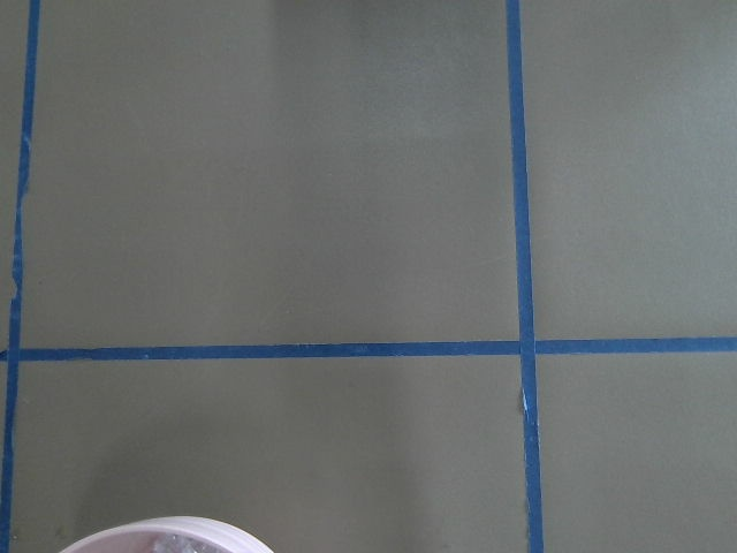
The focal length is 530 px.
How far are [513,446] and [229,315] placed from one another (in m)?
0.232

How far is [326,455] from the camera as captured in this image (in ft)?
1.291

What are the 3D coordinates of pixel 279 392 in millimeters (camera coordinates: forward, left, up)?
(402, 68, -89)

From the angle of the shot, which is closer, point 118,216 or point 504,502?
point 504,502

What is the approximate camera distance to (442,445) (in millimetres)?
386

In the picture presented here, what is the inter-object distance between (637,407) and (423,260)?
0.600ft

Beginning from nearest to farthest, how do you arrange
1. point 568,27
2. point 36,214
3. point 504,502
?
1. point 504,502
2. point 568,27
3. point 36,214

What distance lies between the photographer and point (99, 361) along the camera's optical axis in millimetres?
420

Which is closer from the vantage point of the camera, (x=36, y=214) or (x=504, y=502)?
(x=504, y=502)

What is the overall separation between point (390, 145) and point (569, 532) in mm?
309

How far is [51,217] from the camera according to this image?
1.431 feet

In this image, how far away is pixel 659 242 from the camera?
0.384 metres

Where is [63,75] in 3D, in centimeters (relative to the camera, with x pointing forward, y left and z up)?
(44.8, 25.8, 16.8)

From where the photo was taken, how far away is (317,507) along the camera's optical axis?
1.281 feet

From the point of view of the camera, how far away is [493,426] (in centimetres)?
38.3

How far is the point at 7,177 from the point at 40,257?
0.250ft

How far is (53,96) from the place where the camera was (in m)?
0.447

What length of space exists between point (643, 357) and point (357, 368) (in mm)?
204

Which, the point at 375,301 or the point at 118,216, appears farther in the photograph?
the point at 118,216

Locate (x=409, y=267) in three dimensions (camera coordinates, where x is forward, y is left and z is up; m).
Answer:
(0.401, -0.030, 0.005)

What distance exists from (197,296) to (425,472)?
218 mm

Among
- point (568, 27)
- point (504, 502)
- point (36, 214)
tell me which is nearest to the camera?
point (504, 502)

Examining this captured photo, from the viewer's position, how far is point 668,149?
0.390 meters
